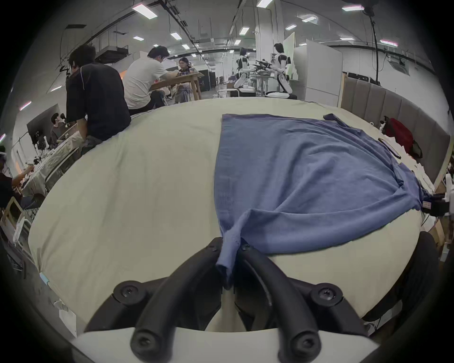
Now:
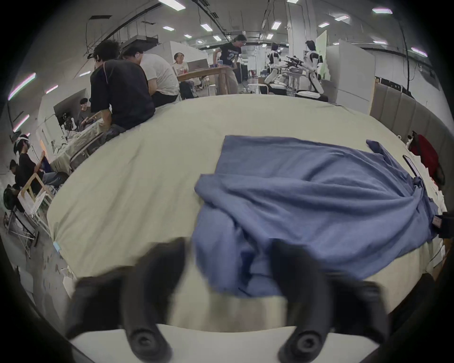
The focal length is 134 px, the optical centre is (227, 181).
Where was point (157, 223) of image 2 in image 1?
[169, 229]
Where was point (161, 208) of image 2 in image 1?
[169, 212]
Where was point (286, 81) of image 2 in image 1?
[254, 85]
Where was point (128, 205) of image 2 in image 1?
[124, 215]
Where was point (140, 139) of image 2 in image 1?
[121, 147]
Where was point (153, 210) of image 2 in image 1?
[159, 216]
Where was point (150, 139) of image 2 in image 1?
[133, 146]
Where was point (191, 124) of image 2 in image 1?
[175, 127]
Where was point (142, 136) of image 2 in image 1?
[123, 144]
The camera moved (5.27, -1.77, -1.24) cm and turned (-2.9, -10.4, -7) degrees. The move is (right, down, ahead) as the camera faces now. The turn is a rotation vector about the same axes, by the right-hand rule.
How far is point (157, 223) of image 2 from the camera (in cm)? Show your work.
Same point in image 1: (169, 229)
Lens distortion: too large to triangulate
Estimated depth ≈ 17.2 cm
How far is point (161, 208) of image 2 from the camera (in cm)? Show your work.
Same point in image 1: (169, 212)
Lens distortion: too large to triangulate
Estimated depth ≈ 19.0 cm
